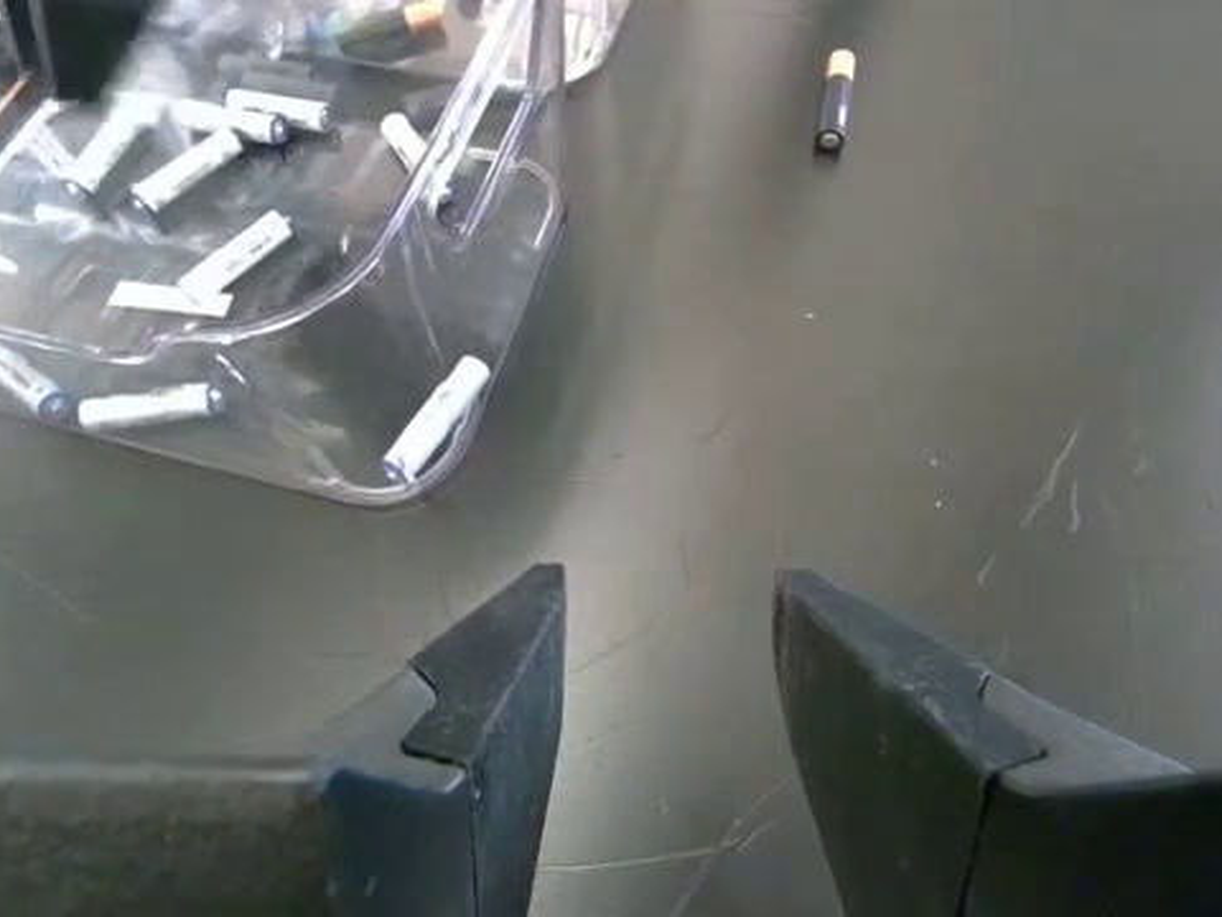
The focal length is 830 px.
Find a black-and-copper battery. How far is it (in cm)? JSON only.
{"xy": [838, 64], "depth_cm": 31.8}
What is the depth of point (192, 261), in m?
0.30
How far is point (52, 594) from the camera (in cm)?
25.1
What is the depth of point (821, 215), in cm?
29.4
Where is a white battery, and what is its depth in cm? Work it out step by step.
Position in the image: (431, 424)
Edges: (390, 477), (483, 362)
Span in the image = sqrt((483 - 390)^2 + (477 - 362)^2) = 148 px
True span ≈ 4.7 cm
Distance from the camera = focal length * true span / span in the image = 830 * 4.7 / 148 = 26.4 cm
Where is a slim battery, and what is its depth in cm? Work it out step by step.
Position in the image: (184, 403)
Edges: (77, 417), (221, 397)
Span in the image = sqrt((221 - 77)^2 + (417 - 397)^2) = 145 px
True span ≈ 4.8 cm
Distance from the camera = focal length * true span / span in the image = 830 * 4.8 / 145 = 27.5 cm
